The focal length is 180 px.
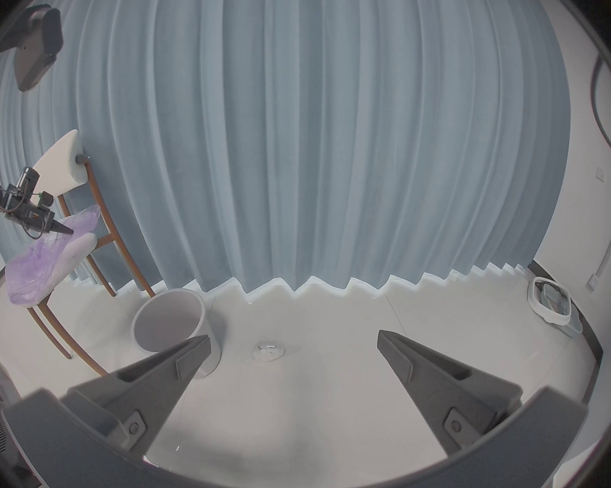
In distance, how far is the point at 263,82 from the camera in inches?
16.53

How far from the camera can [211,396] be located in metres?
0.41

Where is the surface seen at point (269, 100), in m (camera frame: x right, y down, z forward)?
(-0.101, -0.431, 0.451)

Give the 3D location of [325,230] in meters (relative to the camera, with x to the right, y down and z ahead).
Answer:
(0.074, -0.052, 0.687)

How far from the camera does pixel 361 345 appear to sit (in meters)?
0.57

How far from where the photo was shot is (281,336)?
606 millimetres

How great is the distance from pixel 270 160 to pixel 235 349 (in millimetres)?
655

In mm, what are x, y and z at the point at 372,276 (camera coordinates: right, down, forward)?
(305, 146, 789)

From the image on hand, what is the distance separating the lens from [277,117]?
1.565ft

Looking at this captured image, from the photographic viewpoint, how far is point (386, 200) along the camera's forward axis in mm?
599

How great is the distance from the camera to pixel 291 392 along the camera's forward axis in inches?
17.35

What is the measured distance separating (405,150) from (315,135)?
0.29 meters

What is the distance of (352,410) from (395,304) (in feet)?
1.51

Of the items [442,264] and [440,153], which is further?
[442,264]

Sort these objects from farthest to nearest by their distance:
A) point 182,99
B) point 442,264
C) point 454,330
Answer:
1. point 442,264
2. point 454,330
3. point 182,99

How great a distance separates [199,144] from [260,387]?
2.599ft

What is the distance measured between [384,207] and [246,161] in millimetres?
488

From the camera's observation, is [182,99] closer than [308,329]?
Yes

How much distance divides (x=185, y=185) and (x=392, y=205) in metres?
0.72

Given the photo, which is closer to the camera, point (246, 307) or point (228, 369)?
point (228, 369)

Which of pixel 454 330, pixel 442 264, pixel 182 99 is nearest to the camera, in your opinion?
pixel 182 99

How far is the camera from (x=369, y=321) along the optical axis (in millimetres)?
647

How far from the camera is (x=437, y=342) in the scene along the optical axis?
540 millimetres
